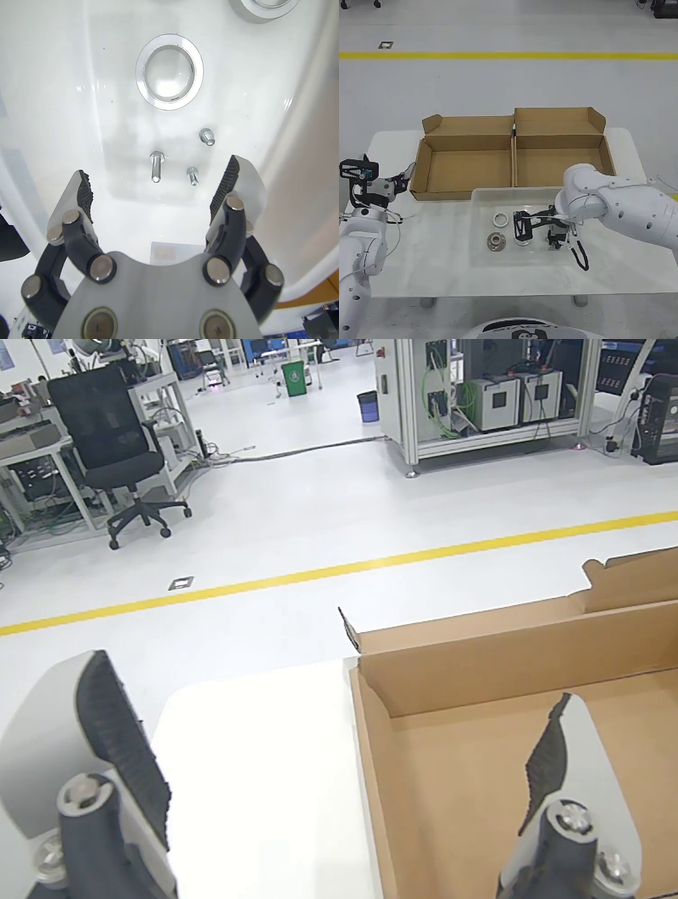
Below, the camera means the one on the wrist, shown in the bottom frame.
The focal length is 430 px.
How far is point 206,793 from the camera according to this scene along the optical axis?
0.363 metres

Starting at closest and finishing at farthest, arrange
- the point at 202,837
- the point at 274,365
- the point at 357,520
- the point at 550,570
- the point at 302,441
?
the point at 202,837
the point at 550,570
the point at 357,520
the point at 302,441
the point at 274,365

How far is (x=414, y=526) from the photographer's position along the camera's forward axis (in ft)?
7.842

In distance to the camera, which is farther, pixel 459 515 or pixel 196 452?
pixel 196 452

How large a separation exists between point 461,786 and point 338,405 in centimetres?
518.2

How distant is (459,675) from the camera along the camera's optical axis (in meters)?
0.390

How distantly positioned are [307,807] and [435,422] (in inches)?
122.19

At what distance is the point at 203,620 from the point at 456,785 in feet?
5.903

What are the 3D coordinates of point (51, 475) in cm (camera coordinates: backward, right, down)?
(-352.2, -234.2, -117.6)

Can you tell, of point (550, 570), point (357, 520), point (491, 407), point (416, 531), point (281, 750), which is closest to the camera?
point (281, 750)

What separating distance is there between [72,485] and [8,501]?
0.895m

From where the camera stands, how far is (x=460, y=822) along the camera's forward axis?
0.983 feet

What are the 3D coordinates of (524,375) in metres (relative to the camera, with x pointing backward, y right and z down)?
(-2.852, 1.170, -1.530)

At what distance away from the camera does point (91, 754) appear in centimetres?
8.4

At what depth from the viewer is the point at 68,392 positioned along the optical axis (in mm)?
2715

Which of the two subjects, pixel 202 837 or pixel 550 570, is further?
pixel 550 570

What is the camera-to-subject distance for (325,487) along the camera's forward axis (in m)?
3.126

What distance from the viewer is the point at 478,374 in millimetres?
3110

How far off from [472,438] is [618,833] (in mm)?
3211

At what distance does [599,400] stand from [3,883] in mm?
4238

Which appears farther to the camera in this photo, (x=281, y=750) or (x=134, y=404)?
(x=134, y=404)

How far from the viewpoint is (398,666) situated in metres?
0.387

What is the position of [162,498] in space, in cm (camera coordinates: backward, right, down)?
(-333.8, -133.8, -91.2)
